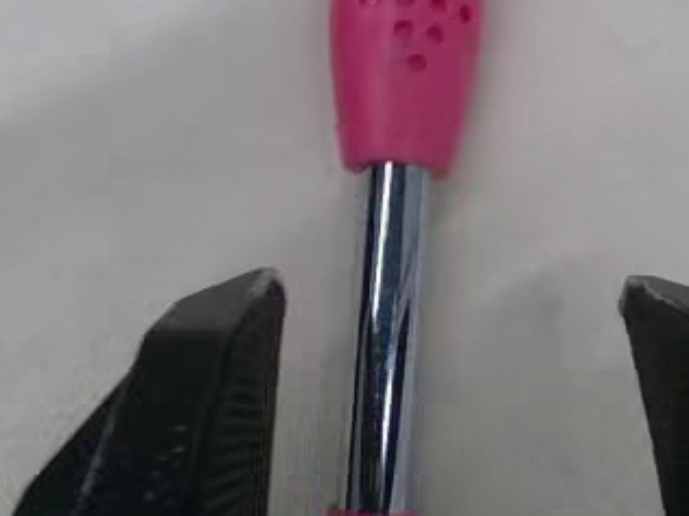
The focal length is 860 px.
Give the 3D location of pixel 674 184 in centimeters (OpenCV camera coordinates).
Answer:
(4.7, -1.0, 11.9)

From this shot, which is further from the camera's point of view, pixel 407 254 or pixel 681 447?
pixel 407 254

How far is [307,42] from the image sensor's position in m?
0.123

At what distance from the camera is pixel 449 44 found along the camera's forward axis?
112 millimetres

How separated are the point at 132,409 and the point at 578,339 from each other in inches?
2.62

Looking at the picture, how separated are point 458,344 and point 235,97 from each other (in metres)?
0.047

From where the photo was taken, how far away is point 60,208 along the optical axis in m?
0.120

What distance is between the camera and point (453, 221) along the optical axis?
11.8 centimetres

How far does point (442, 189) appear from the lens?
0.119 metres

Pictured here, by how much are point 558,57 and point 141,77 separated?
0.060 metres

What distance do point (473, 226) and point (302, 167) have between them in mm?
25

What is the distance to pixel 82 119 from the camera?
122 millimetres

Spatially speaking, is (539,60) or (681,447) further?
(539,60)

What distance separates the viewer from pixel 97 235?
120 millimetres

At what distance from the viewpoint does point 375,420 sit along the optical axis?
0.108 metres

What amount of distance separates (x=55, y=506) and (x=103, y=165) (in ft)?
0.214

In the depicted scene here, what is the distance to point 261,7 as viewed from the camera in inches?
4.87

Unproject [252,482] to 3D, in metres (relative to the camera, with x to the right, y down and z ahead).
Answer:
(-0.009, 0.023, 0.088)

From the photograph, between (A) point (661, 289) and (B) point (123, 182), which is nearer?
(A) point (661, 289)

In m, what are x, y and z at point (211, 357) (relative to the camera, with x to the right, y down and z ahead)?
(-0.011, 0.009, 0.075)
